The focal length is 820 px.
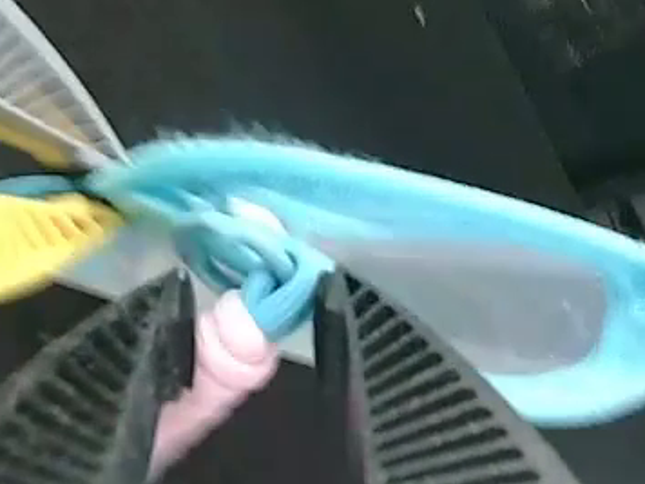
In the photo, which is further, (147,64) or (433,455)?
(147,64)

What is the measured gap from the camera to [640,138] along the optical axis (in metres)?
0.570

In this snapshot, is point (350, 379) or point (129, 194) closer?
point (350, 379)

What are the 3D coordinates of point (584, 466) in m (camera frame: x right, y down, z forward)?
(0.131, 0.112, 0.440)

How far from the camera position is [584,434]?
44.7 cm

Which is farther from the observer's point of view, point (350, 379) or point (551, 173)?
point (551, 173)

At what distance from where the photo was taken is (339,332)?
0.119 metres

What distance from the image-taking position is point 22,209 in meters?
0.152

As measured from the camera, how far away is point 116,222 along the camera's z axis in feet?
0.590

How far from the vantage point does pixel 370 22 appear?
450 millimetres

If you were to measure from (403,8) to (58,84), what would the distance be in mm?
338

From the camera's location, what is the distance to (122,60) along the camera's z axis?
1.175ft

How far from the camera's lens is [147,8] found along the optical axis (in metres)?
0.373

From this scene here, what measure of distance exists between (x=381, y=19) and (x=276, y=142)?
0.115 metres

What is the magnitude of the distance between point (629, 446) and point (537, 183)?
0.148 metres

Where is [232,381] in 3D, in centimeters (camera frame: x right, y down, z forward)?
(-1.4, 2.1, 12.7)

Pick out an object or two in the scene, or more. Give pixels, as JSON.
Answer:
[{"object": "looped blue cord", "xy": [250, 251]}]

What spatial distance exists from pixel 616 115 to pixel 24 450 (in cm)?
55.1
